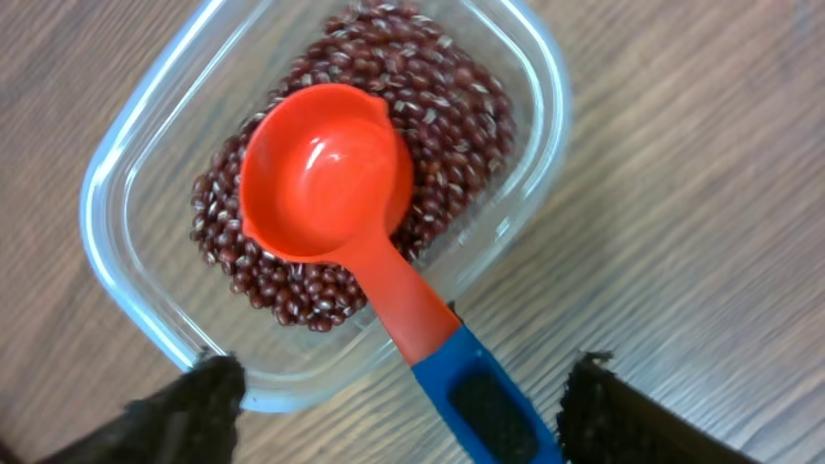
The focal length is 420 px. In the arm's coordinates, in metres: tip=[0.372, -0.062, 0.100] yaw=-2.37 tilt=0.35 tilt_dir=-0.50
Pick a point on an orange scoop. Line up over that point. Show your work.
Orange scoop: pixel (328, 163)
Going straight down, the gripper lands at: (418, 344)
Error right in the image ≈ -0.042 m
Error up in the image ≈ 0.055 m
Image right, in the arm's axes = (cos(yaw), sin(yaw)) = (cos(-2.37), sin(-2.37)) = (-0.717, -0.697)
Image up, in the arm's axes = (-sin(yaw), cos(yaw)) = (0.697, -0.717)
Move = error right × image right + error up × image up = -0.042 × (-0.717, -0.697) + 0.055 × (0.697, -0.717) = (0.068, -0.010) m
New position = tip + move = (0.372, -0.062) + (0.068, -0.010) = (0.440, -0.072) m
Length of the move = √(0.068² + (-0.010)²) = 0.069 m
Lined up already (within 0.02 m)? 0.069 ≥ 0.02, so no
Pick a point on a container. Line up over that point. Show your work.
Container: pixel (233, 49)
Going straight down, the gripper lands at: (418, 344)
Error right in the image ≈ -0.099 m
Error up in the image ≈ 0.112 m
Image right, in the arm's axes = (cos(yaw), sin(yaw)) = (cos(-2.37), sin(-2.37)) = (-0.717, -0.697)
Image up, in the arm's axes = (-sin(yaw), cos(yaw)) = (0.697, -0.717)
Move = error right × image right + error up × image up = -0.099 × (-0.717, -0.697) + 0.112 × (0.697, -0.717) = (0.149, -0.011) m
New position = tip + move = (0.372, -0.062) + (0.149, -0.011) = (0.521, -0.073) m
Length of the move = √(0.149² + (-0.011)²) = 0.149 m
Lined up already (within 0.02 m)? 0.149 ≥ 0.02, so no
